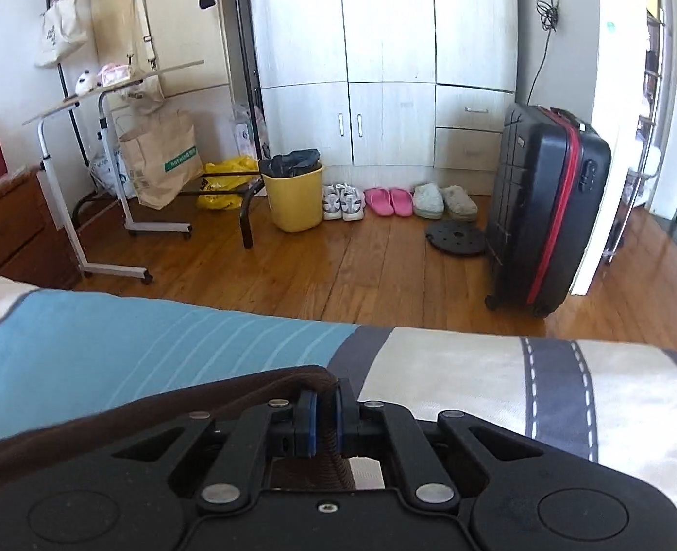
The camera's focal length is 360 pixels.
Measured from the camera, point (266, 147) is 146 centimetres away.
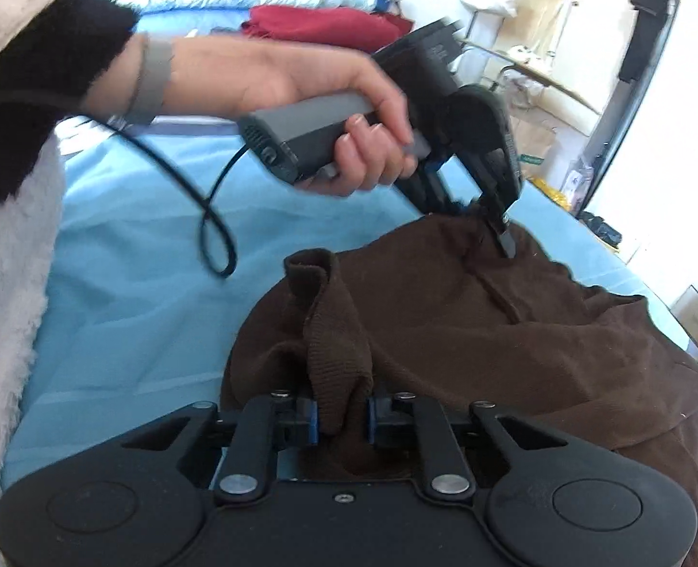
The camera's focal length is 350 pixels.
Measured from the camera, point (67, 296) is 18 centimetres away.
